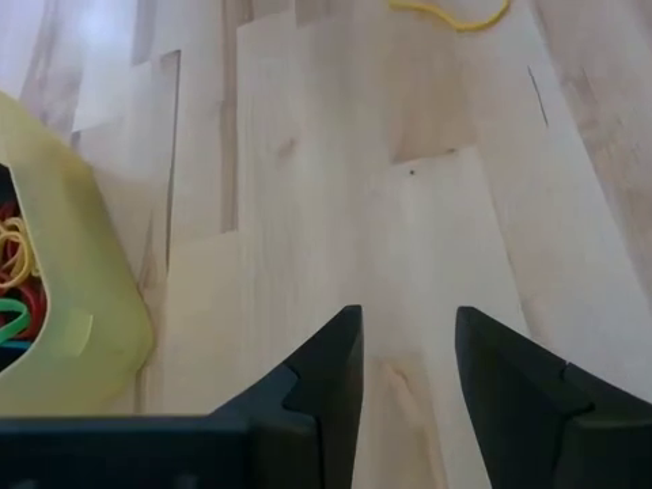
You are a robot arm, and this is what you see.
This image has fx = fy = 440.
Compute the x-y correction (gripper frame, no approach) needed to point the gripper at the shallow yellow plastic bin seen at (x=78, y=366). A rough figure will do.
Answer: The gripper should go 133 mm left and 53 mm down.
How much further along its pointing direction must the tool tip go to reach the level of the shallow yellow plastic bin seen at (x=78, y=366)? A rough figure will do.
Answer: That'd be 57 mm.
